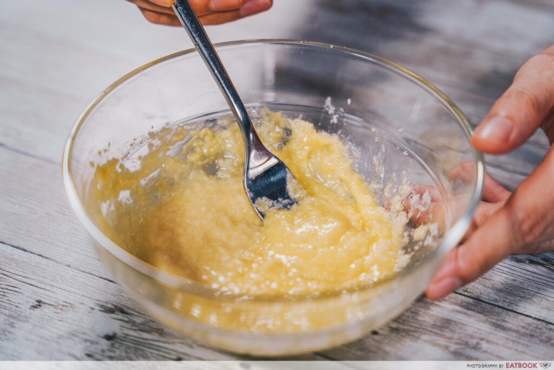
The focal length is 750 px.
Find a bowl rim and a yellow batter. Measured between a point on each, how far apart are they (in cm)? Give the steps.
Bowl rim: at (211, 292), depth ≈ 33.8 cm
Yellow batter: at (225, 225), depth ≈ 42.4 cm
Gap in the image plane ≈ 2.5 cm
Depth gap = 42.4 − 33.8 = 8.6 cm
Straight-line distance = √(gap in the image plane² + depth gap²) = √(2.5² + 8.6²) = 9.0 cm
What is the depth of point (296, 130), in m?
0.468
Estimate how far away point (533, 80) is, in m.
0.399
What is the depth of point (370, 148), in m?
0.458
